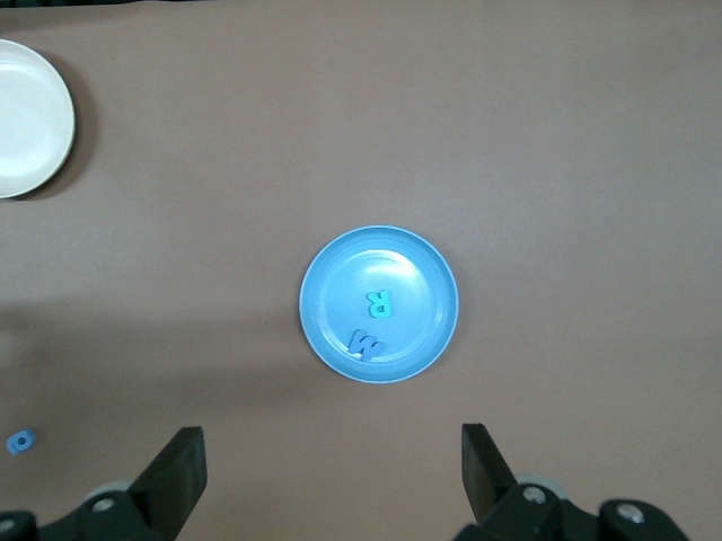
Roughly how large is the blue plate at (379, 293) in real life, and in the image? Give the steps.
True span ≈ 19.9 cm
Edges: (323, 360), (435, 248)
Span in pixels = √((435 - 323)² + (360 - 248)²) = 158 px
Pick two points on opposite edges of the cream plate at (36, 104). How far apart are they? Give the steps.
True span ≈ 16.6 cm
Edges: (37, 53), (37, 186)
Span in pixels = 186 - 53 = 133 px
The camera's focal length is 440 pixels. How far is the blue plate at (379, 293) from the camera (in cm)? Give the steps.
Depth = focal length · true span / span in pixels = 440 · 19.9 / 158 = 55.4 cm
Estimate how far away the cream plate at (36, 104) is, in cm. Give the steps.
Depth = focal length · true span / span in pixels = 440 · 16.6 / 133 = 54.9 cm
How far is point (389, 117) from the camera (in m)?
0.564
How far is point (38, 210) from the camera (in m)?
0.569
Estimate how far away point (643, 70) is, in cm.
56.0
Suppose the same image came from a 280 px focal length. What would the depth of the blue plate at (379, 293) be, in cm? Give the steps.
Depth = focal length · true span / span in pixels = 280 · 19.9 / 158 = 35.3 cm
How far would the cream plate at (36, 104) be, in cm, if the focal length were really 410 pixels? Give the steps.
Depth = focal length · true span / span in pixels = 410 · 16.6 / 133 = 51.2 cm
